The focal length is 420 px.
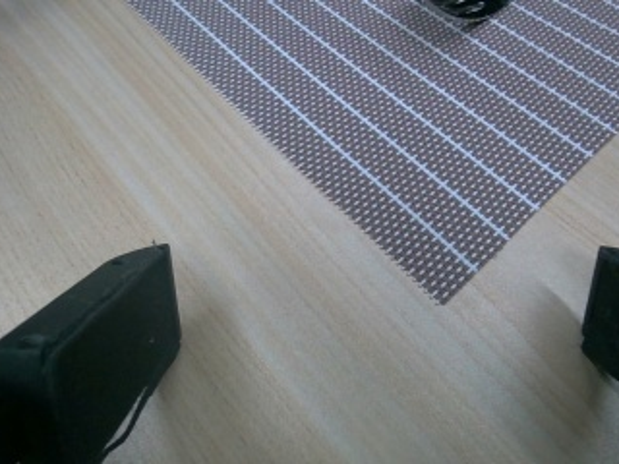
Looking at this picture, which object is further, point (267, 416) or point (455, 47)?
point (455, 47)

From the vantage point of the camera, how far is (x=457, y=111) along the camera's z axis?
0.123 m

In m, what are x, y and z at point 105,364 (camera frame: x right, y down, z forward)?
(-0.030, 0.019, 0.064)

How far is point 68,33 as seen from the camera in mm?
151

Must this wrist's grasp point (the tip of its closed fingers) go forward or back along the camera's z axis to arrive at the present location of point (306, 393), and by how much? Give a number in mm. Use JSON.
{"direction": "back", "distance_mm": 19}

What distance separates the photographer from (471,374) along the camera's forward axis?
0.298 ft

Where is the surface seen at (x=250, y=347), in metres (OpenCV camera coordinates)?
(-0.013, 0.026, 0.098)

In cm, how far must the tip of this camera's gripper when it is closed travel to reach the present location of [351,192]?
1.8

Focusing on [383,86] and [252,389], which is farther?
[383,86]

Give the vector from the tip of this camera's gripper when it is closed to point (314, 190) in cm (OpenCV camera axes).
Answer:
(-1.6, -1.8, 0.3)

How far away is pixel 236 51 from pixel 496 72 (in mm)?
84

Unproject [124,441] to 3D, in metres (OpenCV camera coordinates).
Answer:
(-0.039, 0.044, 0.092)

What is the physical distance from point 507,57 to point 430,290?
0.279 ft

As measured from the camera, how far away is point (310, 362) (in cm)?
9.5

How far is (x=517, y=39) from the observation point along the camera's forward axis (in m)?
0.134

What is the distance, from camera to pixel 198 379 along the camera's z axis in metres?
0.096

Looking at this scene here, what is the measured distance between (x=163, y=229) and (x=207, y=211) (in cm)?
1.2

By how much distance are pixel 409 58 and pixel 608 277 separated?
0.092 meters

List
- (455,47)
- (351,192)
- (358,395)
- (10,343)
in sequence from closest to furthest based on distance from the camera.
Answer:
(10,343)
(358,395)
(351,192)
(455,47)

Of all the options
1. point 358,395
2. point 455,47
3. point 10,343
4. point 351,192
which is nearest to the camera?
point 10,343

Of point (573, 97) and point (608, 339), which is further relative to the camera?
point (573, 97)

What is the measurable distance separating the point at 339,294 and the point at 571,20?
12.5 centimetres

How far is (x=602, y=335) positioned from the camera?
0.075 metres

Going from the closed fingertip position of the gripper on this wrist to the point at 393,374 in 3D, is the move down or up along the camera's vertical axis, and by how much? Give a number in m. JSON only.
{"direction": "down", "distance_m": 0.025}

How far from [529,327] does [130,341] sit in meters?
0.083

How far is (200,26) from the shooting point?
0.484 feet

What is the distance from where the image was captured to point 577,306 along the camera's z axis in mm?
95
